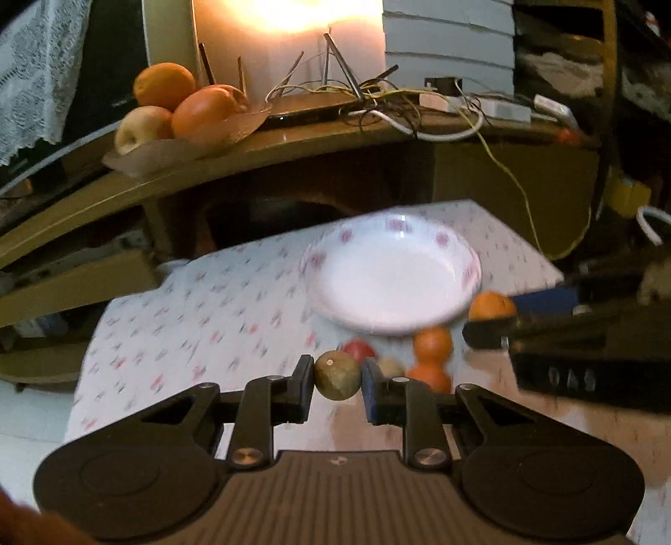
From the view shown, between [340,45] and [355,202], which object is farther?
[340,45]

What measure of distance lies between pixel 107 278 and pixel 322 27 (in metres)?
0.687

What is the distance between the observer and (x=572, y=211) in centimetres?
51.1

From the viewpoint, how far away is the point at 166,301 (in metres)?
0.343

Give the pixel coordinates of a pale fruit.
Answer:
(391,367)

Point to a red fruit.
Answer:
(359,350)

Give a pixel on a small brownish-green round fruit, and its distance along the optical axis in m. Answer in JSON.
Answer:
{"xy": [338, 376], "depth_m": 0.142}

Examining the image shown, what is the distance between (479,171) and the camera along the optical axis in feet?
1.422

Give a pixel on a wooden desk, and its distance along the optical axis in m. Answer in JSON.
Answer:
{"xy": [294, 143], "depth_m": 0.344}

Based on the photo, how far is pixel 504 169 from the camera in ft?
1.358

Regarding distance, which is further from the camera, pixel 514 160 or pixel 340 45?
pixel 340 45

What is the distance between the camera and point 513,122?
0.459 meters

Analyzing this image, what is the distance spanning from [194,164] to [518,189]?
502 mm

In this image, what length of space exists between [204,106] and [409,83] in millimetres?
546

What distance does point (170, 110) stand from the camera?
31.5 centimetres

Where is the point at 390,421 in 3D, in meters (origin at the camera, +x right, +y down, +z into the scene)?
(0.019, 0.047, 0.103)

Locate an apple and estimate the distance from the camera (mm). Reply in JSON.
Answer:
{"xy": [144, 128], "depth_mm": 277}

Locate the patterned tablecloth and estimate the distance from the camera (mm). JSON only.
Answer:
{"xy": [201, 310], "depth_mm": 325}

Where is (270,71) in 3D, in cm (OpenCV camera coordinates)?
(-15.8, -51.4, 58.7)

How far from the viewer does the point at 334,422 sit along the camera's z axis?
221 millimetres

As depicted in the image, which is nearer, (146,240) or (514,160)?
(146,240)

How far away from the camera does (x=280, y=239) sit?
41.9 cm

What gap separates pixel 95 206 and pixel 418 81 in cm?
71.5
